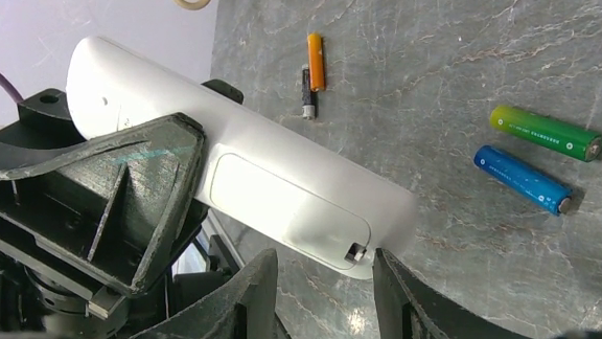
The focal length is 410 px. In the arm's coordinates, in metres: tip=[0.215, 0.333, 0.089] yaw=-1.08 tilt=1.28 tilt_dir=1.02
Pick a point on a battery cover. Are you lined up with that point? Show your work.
Battery cover: at (279, 202)
Going straight down, the gripper lands at: (331, 257)
Offset right in the image ~ -0.002 m
Offset up in the image ~ 0.019 m
Image right, in the arm's axes = (cos(yaw), sin(yaw)) = (cos(-1.08), sin(-1.08)) = (0.471, -0.882)
Image up, in the arm's axes = (-sin(yaw), cos(yaw)) = (0.882, 0.471)
Move = offset right * image right + offset up * image up = -0.002 * (0.471, -0.882) + 0.019 * (0.882, 0.471) = (0.016, 0.011) m
Target = tip + move = (0.215, 0.333) + (0.016, 0.011) = (0.231, 0.344) m
Length of the move = sqrt(0.016**2 + 0.011**2) = 0.019 m
Lined up (within 0.02 m)? 0.019 < 0.02, so yes
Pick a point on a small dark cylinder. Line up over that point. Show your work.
Small dark cylinder: at (306, 97)
Going straight down, the gripper lands at: (331, 257)
Offset right in the image ~ -0.138 m
Offset up in the image ~ 0.118 m
Image right, in the arm's axes = (cos(yaw), sin(yaw)) = (cos(-1.08), sin(-1.08)) = (0.471, -0.882)
Image up, in the arm's axes = (-sin(yaw), cos(yaw)) = (0.882, 0.471)
Move = offset right * image right + offset up * image up = -0.138 * (0.471, -0.882) + 0.118 * (0.882, 0.471) = (0.039, 0.177) m
Target = tip + move = (0.215, 0.333) + (0.039, 0.177) = (0.254, 0.510) m
Length of the move = sqrt(0.039**2 + 0.177**2) = 0.181 m
Lined up already (within 0.02 m)? 0.181 >= 0.02, so no
